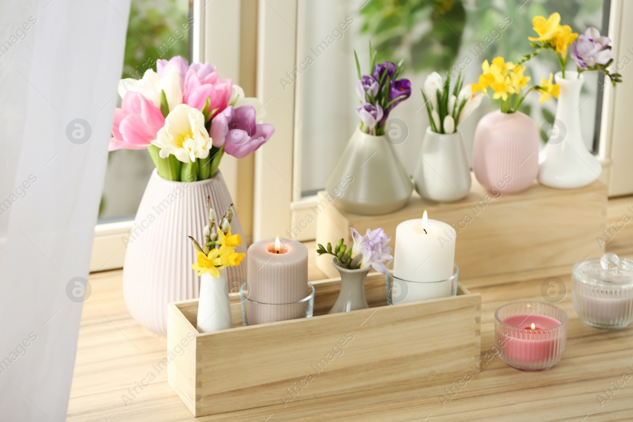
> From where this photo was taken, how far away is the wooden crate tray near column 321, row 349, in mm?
1258 millimetres
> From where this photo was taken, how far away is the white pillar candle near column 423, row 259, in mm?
1300 millimetres
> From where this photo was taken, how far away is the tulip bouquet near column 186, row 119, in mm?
1304 millimetres
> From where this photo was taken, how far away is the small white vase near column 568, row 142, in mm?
1574 millimetres
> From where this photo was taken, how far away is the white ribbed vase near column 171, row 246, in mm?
1345 millimetres
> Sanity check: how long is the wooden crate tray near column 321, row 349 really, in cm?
34.5 centimetres
